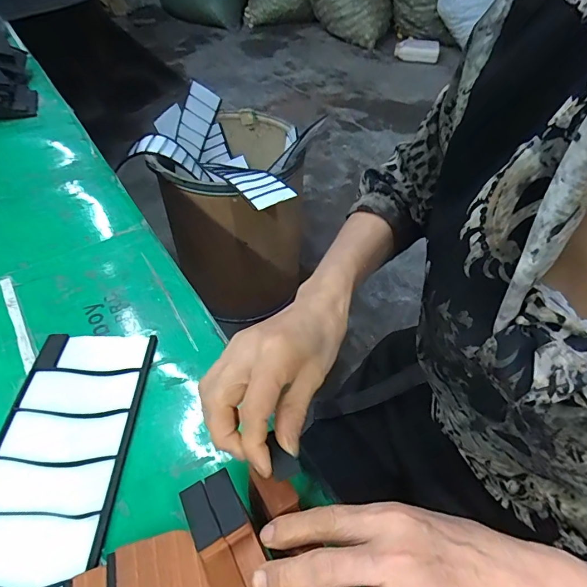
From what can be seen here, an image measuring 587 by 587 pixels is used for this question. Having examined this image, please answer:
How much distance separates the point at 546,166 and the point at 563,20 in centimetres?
6.9

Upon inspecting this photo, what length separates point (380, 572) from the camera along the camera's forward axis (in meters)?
0.191

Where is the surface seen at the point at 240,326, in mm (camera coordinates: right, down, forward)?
(-164, 101, 1248)

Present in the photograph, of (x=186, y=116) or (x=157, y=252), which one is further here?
(x=186, y=116)

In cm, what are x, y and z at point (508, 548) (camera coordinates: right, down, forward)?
(11.2, 13.3, 21.0)

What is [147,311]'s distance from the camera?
0.398 meters

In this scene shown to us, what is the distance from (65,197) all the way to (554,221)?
554 mm

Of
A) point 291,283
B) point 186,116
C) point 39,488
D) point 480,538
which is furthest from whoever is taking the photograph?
point 291,283

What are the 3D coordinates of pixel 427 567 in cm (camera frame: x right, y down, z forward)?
(6.4, 13.1, 19.2)

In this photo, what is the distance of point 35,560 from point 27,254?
0.317 meters

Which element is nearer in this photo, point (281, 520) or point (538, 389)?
point (538, 389)

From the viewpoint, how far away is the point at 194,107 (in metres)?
1.054

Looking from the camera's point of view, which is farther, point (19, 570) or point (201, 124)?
point (201, 124)

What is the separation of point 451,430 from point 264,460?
0.156 m

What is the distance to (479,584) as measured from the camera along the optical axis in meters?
0.193

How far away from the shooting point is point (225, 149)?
1.208 meters

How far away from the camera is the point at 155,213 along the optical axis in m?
1.576

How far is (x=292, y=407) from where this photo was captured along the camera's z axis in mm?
253

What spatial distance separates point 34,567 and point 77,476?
0.055 metres

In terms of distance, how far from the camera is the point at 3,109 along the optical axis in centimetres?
66.1

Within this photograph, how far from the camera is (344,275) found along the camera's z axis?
300mm

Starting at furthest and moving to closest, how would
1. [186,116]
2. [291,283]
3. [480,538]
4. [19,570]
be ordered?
[291,283] > [186,116] > [19,570] > [480,538]

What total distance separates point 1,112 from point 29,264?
1.327 ft
